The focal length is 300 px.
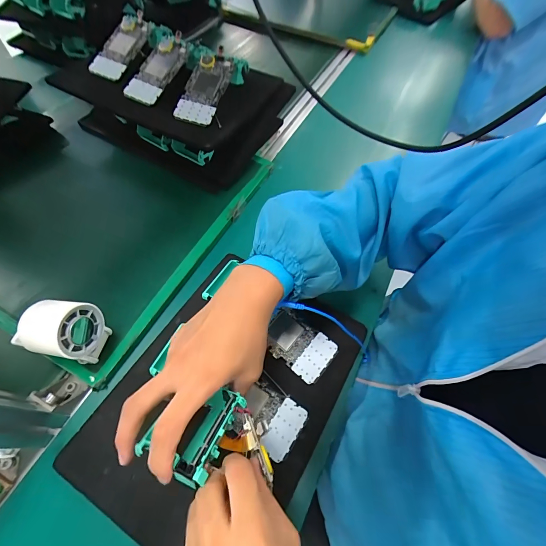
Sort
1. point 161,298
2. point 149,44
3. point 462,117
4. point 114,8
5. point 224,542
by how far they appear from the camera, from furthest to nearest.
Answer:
1. point 462,117
2. point 114,8
3. point 149,44
4. point 161,298
5. point 224,542

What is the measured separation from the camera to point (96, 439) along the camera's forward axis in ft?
1.14

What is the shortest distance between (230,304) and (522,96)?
59.77 inches

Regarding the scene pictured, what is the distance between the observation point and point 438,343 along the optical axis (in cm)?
27.3

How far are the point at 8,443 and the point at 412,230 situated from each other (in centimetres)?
46.8

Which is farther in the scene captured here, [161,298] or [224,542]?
[161,298]

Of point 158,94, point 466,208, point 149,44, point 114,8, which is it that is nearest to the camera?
point 466,208

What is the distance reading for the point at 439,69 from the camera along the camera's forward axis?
1388mm

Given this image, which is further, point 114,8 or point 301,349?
point 114,8

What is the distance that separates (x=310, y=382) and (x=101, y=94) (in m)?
0.57

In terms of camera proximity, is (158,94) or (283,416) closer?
(283,416)

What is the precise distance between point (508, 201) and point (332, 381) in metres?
0.28

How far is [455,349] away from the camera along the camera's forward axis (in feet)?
0.80

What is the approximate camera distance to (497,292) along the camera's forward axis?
0.758 ft

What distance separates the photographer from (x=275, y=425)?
353mm

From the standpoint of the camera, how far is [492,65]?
112.8 cm

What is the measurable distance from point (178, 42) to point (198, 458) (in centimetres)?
62.5

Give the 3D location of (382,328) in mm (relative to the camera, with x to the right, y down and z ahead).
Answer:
(162, 82, 433)

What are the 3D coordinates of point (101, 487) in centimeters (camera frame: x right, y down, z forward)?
(-18.8, 23.6, 32.1)

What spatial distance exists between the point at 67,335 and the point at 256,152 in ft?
1.53

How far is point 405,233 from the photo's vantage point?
32.0cm

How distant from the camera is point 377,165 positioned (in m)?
0.34

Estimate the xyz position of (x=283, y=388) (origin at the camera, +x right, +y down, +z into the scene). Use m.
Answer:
(0.013, 0.151, 0.381)
